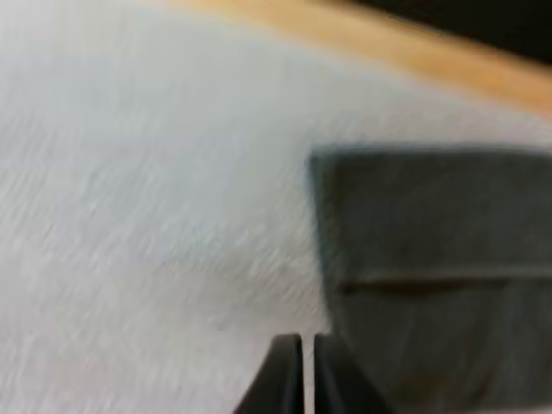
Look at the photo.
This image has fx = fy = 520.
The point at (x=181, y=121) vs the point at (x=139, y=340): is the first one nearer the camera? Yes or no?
no

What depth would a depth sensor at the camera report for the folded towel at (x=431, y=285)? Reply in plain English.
The camera sees the folded towel at (x=431, y=285) at a depth of 357 millimeters.

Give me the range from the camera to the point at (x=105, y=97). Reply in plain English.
The range from the camera to the point at (x=105, y=97) is 363 millimeters.

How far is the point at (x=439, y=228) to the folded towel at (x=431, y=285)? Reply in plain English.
In the real scene, the point at (x=439, y=228) and the folded towel at (x=431, y=285) are separated by 46 millimeters, point to point.

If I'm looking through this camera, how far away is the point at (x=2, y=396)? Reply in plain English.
The depth of the point at (x=2, y=396) is 297 millimeters.

